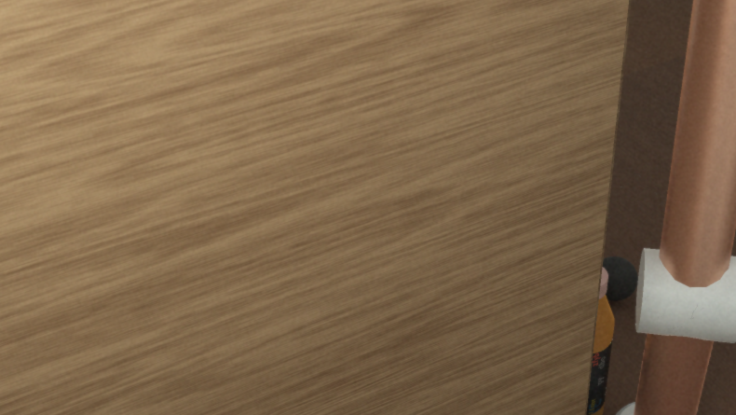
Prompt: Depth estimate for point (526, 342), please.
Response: 39.9 centimeters

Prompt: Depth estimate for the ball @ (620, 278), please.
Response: 74.6 centimeters

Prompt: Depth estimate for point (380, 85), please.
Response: 28.3 centimeters

